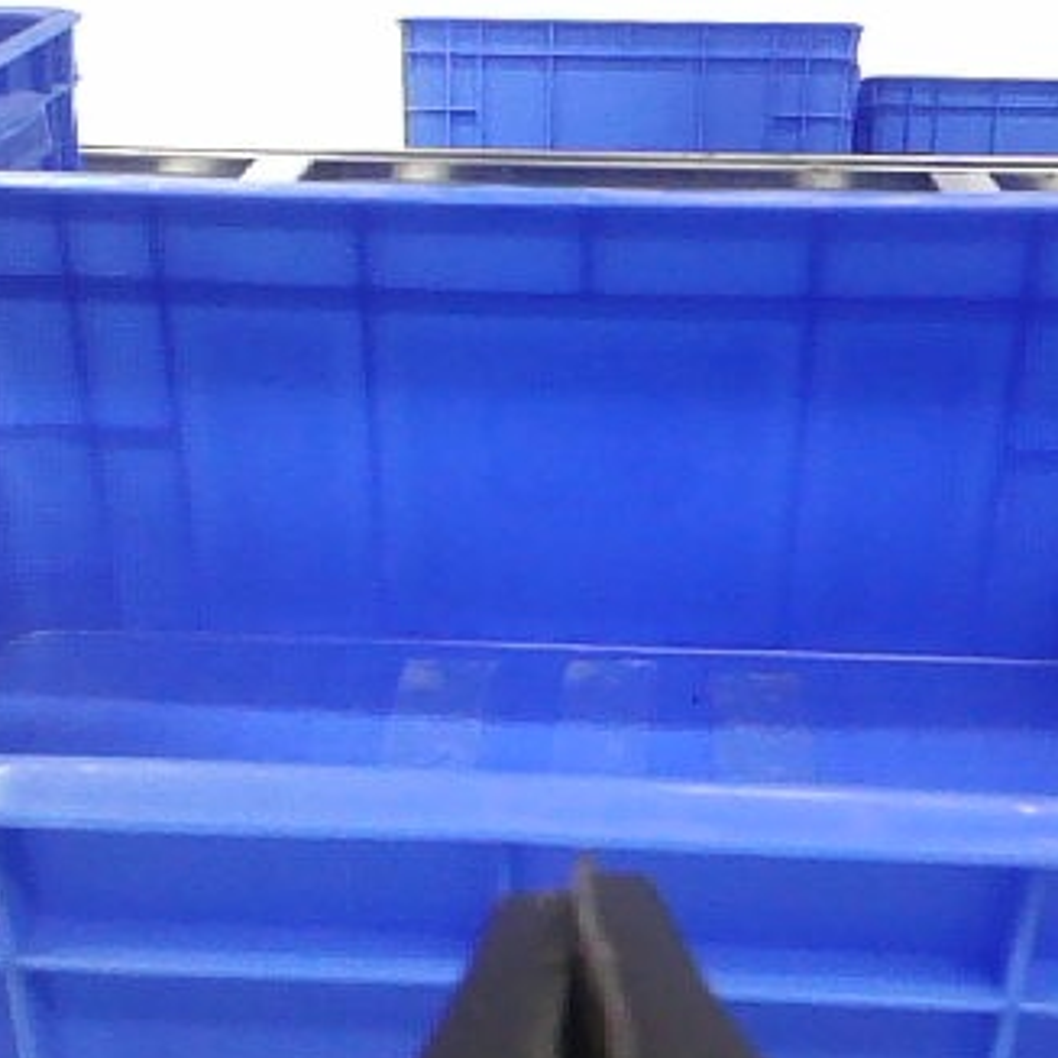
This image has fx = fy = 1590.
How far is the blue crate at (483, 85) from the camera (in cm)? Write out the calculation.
True size ≈ 42.4 cm
Edge pixels: (405, 83), (855, 88)
Size in pixels = √((855 - 405)² + (88 - 83)²) = 450 px
Depth = focal length × true size / size in pixels = 1590 × 42.4 / 450 = 149.8 cm
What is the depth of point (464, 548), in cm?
53.7
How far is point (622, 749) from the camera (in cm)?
50.4
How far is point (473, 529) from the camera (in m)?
0.534
